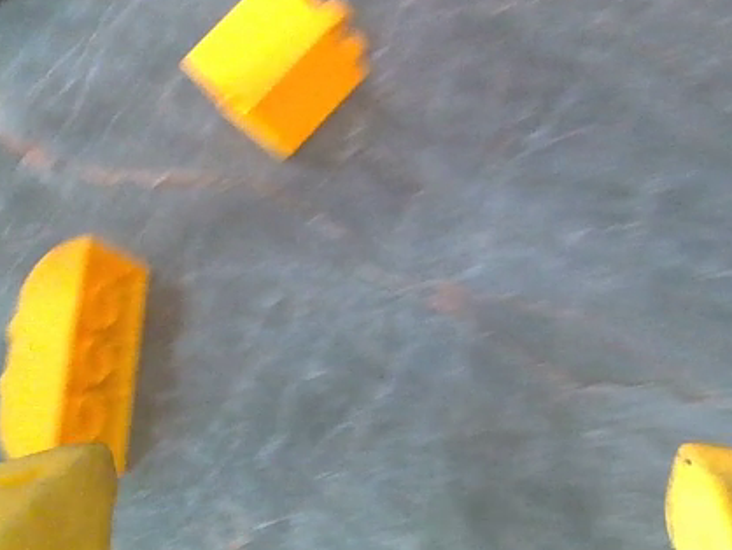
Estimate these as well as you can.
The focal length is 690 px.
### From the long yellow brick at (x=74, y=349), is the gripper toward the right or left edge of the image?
right

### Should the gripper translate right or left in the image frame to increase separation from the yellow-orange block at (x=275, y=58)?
right

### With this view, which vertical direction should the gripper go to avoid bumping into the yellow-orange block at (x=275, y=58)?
down

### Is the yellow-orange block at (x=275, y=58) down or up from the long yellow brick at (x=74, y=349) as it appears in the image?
up

